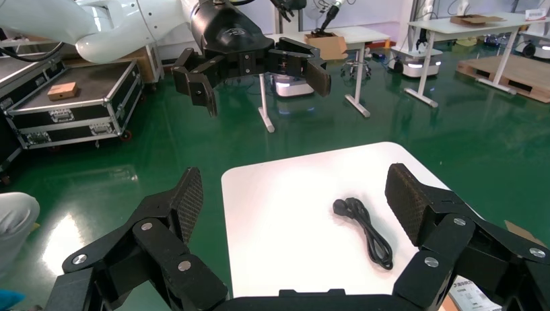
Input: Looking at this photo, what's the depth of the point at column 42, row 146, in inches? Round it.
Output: Roughly 94 in.
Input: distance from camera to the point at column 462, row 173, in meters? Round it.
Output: I'd say 2.09 m.
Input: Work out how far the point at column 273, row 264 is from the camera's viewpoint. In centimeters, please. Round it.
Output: Its depth is about 64 cm.
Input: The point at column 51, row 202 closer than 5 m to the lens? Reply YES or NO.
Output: YES.
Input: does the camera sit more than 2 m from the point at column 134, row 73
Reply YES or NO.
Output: YES.
